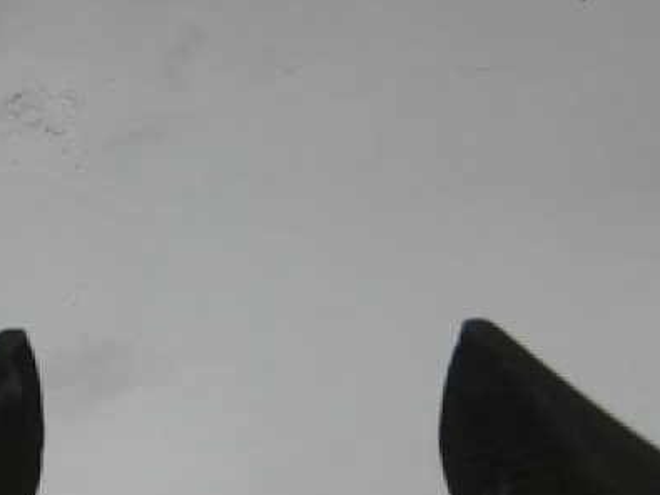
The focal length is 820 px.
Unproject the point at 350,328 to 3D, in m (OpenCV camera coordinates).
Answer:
(0.009, 0.037, 0.383)

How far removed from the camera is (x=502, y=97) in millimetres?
467

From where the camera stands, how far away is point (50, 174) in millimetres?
441

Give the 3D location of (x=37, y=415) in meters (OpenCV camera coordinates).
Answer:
(-0.042, 0.024, 0.116)

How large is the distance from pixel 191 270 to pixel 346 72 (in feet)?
0.525

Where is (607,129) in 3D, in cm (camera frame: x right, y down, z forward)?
(14.6, -6.3, 45.1)

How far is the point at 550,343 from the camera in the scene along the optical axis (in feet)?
1.239

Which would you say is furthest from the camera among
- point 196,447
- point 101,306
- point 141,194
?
point 141,194

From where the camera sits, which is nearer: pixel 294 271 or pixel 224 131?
pixel 294 271

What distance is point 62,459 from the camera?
34.7 cm

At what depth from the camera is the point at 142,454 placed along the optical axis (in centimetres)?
34.9

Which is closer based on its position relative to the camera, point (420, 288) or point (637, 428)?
point (637, 428)

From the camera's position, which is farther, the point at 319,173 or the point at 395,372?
the point at 319,173

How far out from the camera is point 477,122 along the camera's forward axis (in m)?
0.456

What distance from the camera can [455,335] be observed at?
381 millimetres

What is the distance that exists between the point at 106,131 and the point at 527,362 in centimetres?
39.1

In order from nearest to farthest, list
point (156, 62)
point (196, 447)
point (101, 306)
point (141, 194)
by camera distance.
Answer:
point (196, 447) → point (101, 306) → point (141, 194) → point (156, 62)

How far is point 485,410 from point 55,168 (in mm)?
384

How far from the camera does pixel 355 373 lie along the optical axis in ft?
1.213

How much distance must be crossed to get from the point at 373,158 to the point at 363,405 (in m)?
0.143

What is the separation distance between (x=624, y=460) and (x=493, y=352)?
0.088 feet

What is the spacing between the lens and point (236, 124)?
1.512ft

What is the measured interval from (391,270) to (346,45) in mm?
165
